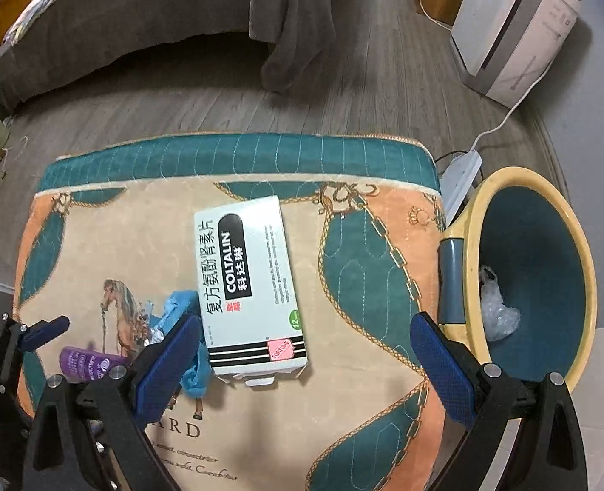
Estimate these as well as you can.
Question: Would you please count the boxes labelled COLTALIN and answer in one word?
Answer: One

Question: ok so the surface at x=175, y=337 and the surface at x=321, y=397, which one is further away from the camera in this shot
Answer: The surface at x=321, y=397.

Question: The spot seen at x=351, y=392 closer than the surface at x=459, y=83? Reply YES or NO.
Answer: YES.

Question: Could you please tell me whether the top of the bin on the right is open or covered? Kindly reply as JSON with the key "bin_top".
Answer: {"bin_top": "open"}

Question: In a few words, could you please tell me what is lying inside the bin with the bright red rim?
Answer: The rim is yellow; a crumpled plastic bag.

